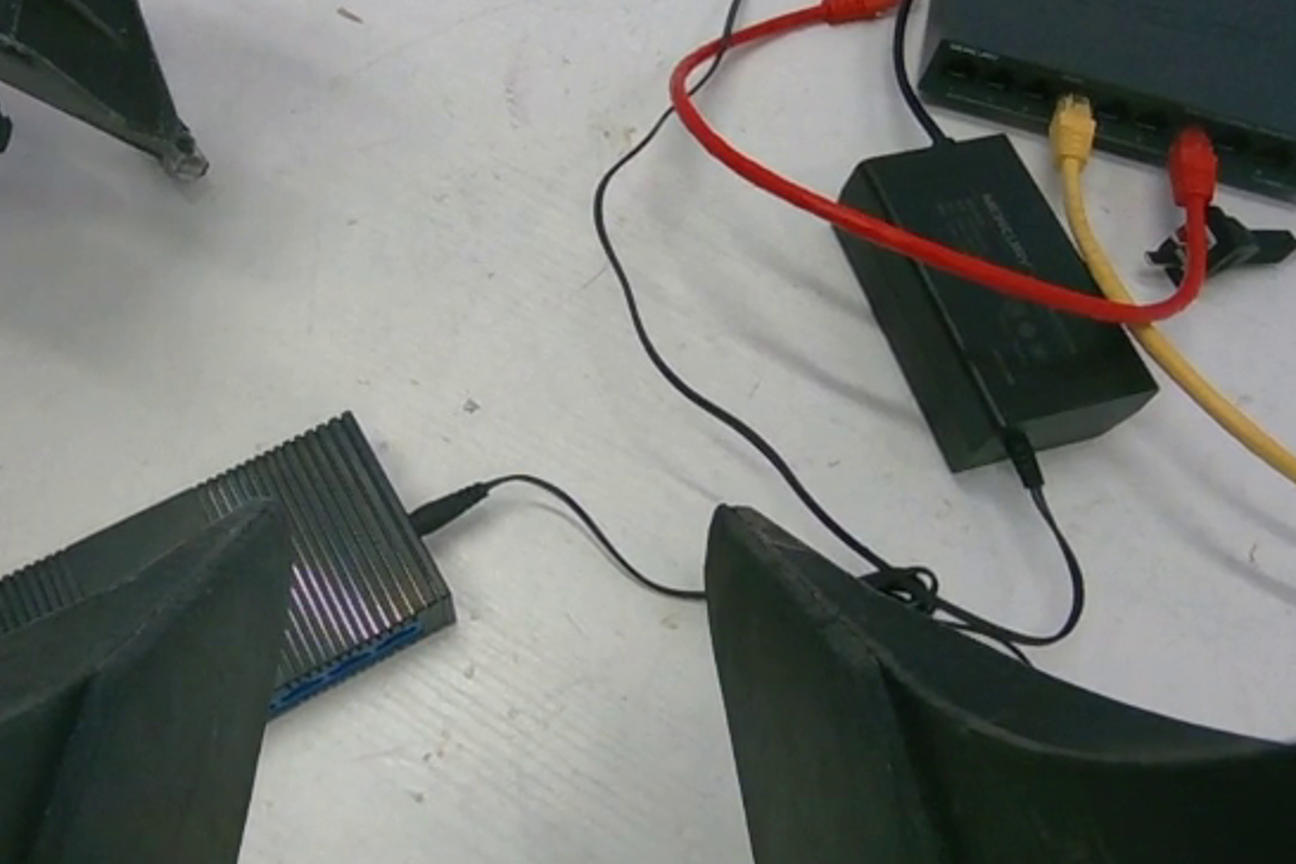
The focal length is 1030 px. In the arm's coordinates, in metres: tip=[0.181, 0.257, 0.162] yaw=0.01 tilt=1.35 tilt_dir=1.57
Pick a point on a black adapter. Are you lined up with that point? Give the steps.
Black adapter: pixel (1024, 373)
Where the gripper would land if lowered straight down: (486, 724)
Error right in the image ≈ 0.162 m
Error up in the image ≈ 0.097 m
Image right, in the arm's axes = (cos(yaw), sin(yaw)) = (cos(0.01), sin(0.01)) = (1.000, 0.010)
Image up, in the arm's axes = (-sin(yaw), cos(yaw)) = (-0.010, 1.000)
Move = error right * image right + error up * image up = 0.162 * (1.000, 0.010) + 0.097 * (-0.010, 1.000) = (0.161, 0.099) m
New position = tip + move = (0.181, 0.257) + (0.161, 0.099) = (0.342, 0.356) m
Distance to move = sqrt(0.161^2 + 0.099^2) = 0.189 m
Lined up (within 0.02 m)? 0.189 >= 0.02, so no
